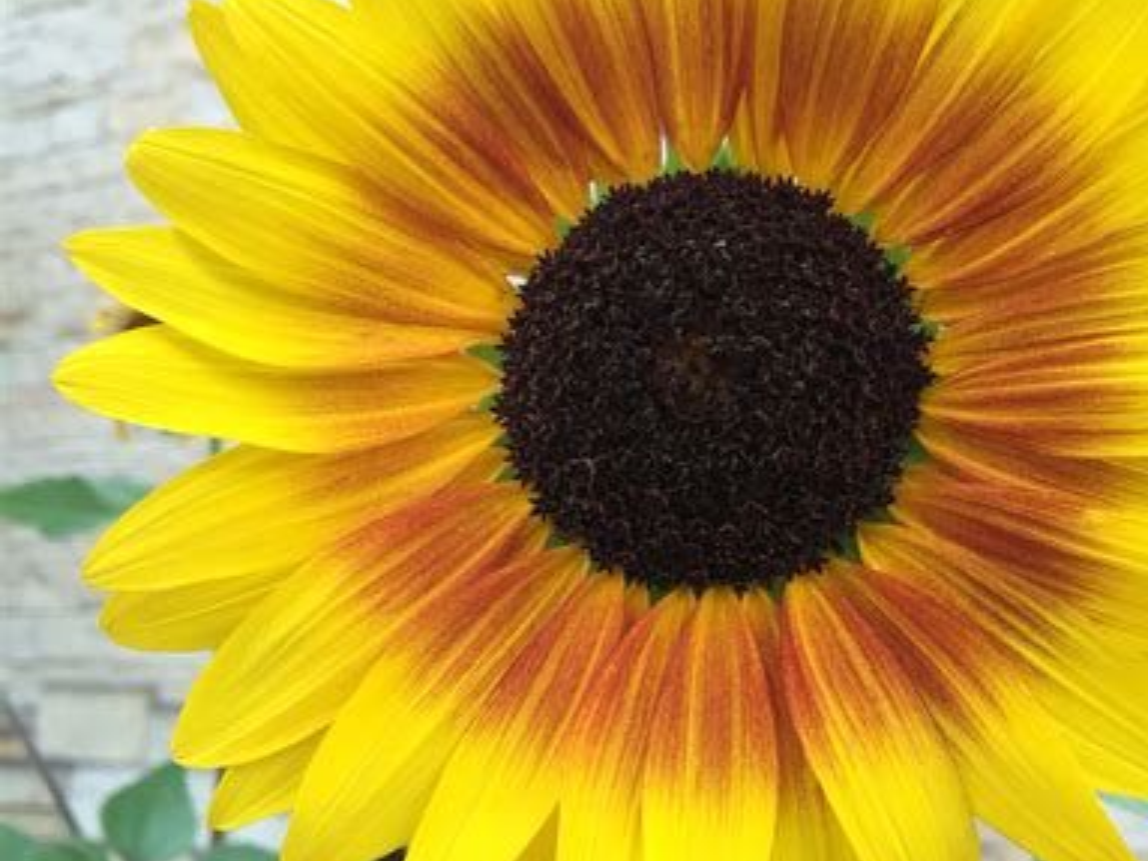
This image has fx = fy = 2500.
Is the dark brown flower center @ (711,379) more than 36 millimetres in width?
Yep.
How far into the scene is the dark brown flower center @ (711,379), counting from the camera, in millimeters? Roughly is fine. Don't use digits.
Two hundred eighty-seven millimetres.
